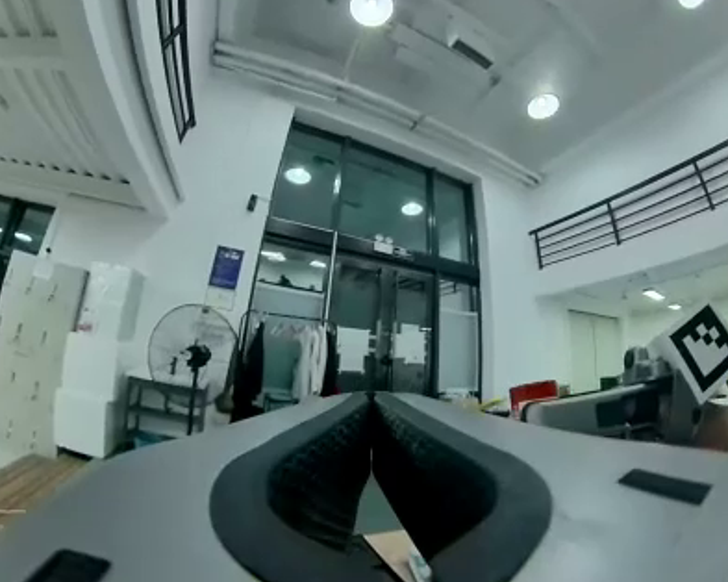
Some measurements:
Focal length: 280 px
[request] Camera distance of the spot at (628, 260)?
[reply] Approximately 365 centimetres.
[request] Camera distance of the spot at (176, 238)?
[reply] Approximately 282 centimetres.
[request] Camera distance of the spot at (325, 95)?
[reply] Approximately 370 centimetres.
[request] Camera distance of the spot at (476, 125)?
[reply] Approximately 503 centimetres.
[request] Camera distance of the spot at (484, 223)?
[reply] Approximately 507 centimetres.
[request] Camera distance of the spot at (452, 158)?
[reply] Approximately 492 centimetres.
